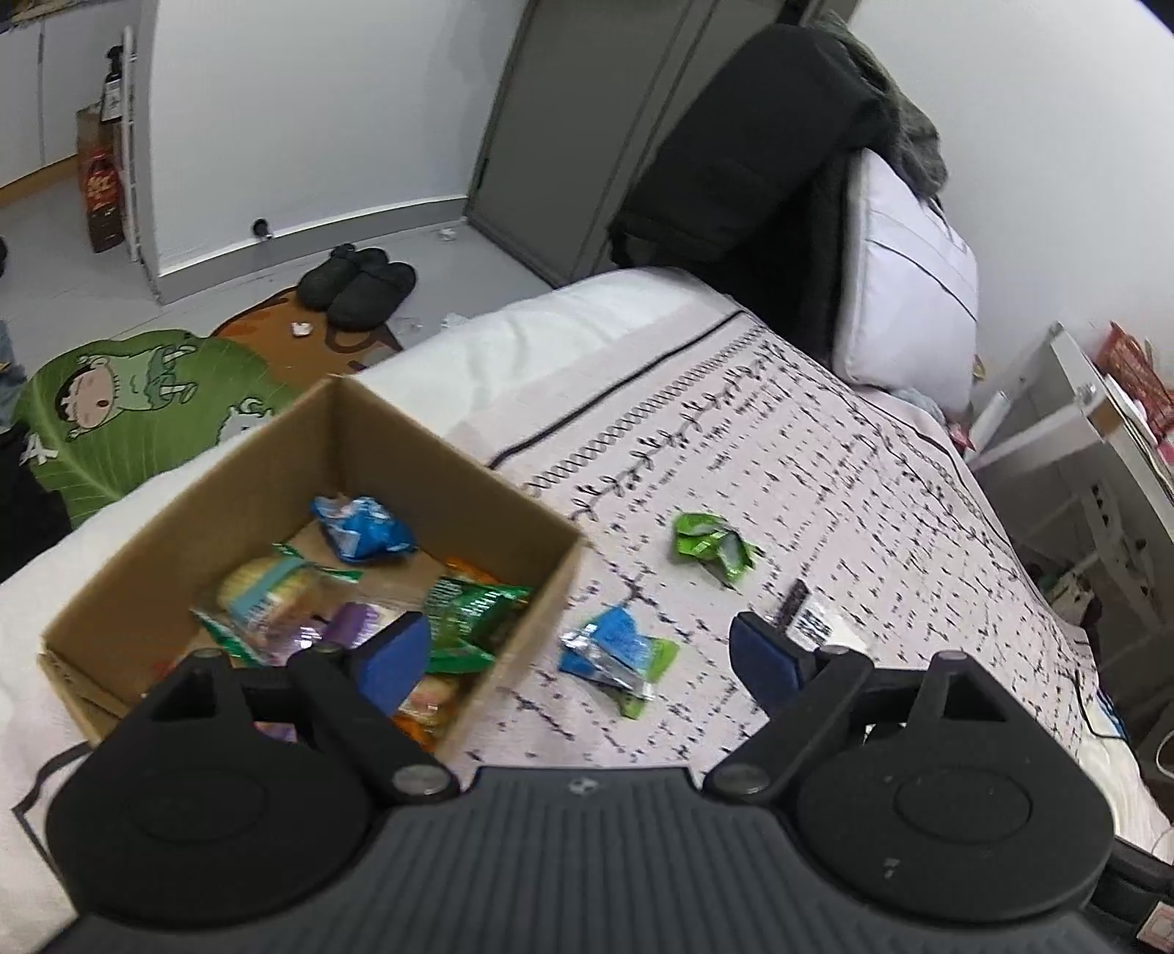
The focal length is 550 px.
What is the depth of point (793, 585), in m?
0.362
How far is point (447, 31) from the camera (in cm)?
90.2
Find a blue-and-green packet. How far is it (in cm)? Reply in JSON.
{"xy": [617, 657], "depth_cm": 27.0}
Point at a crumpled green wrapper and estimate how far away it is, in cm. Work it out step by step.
Position in the image: (709, 545)
Edges: (701, 563), (725, 520)
Apparent span = √((725 - 701)² + (563 - 520)²) = 49 px
Physical span ≈ 3.1 cm
Depth = focal length × physical span / apparent span = 550 × 3.1 / 49 = 34.8 cm
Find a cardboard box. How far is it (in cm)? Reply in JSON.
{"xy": [221, 507], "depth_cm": 20.6}
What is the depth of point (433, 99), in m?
1.045
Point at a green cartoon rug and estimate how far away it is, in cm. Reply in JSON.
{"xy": [147, 412], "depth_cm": 73.4}
